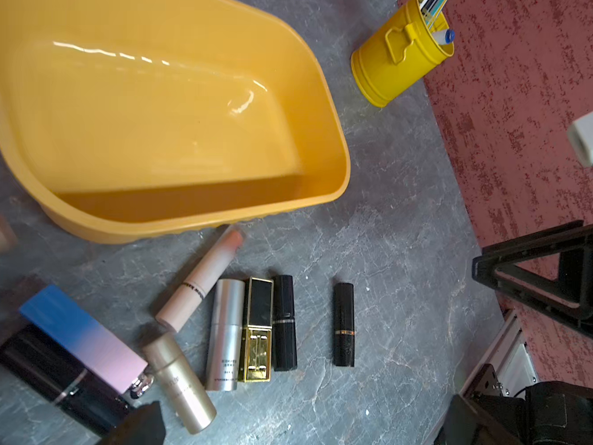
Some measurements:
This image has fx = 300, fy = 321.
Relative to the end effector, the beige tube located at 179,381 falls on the left.
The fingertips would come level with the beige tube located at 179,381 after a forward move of 0.075 m.
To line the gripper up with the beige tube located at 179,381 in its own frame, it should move 0.082 m left and 0.073 m down.
